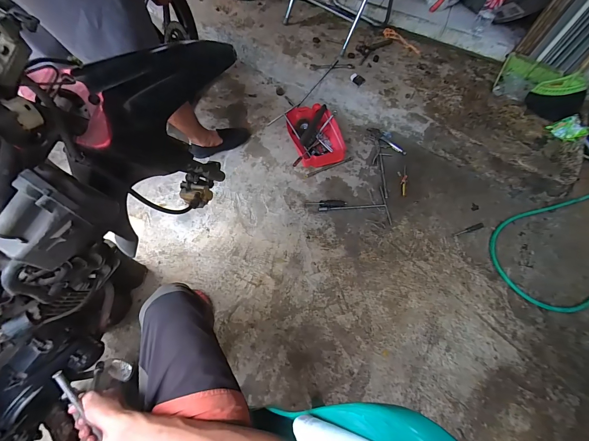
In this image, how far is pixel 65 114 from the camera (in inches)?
17.28

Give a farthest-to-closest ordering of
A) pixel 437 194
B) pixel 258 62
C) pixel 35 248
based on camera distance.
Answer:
pixel 258 62 > pixel 437 194 > pixel 35 248

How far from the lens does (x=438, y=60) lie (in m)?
1.478

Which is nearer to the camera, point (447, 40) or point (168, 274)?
point (168, 274)

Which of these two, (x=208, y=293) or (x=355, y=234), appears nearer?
(x=208, y=293)

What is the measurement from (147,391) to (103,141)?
0.408 m

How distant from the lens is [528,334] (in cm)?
102.6

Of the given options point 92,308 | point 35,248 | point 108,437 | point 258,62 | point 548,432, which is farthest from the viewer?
point 258,62

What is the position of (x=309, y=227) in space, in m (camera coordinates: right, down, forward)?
(0.063, 0.030, 1.172)

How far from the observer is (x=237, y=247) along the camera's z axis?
111.2 cm

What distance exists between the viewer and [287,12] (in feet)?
4.916

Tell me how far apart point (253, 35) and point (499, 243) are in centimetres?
151.8

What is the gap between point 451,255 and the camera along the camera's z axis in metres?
1.146

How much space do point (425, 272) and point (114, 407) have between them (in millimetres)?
1045

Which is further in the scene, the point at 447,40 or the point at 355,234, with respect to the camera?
the point at 447,40

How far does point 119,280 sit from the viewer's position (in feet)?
3.144

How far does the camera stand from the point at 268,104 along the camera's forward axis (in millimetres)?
1446

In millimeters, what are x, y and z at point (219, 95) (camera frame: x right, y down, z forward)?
(-387, -646, 1456)

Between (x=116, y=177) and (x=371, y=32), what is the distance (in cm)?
156.9

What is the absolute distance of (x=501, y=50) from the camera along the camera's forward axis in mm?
1487

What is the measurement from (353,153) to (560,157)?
0.890 metres

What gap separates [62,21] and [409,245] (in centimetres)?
125.9

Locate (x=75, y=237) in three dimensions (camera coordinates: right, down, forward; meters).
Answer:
(-0.378, 0.030, 0.487)
